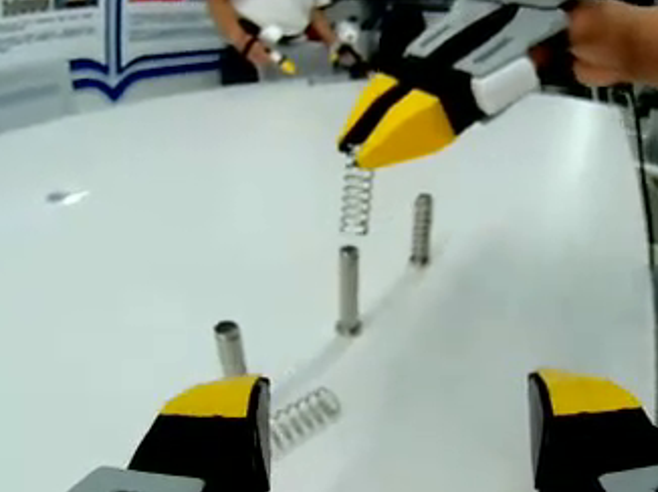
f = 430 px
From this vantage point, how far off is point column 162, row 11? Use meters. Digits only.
2.126

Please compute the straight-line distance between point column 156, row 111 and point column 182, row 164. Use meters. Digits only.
0.460

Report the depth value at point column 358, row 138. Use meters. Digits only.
0.219

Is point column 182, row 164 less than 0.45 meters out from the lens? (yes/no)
No

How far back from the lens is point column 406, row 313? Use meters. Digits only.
0.288

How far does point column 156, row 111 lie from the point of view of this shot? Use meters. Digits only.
0.932

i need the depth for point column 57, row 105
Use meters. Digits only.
0.894

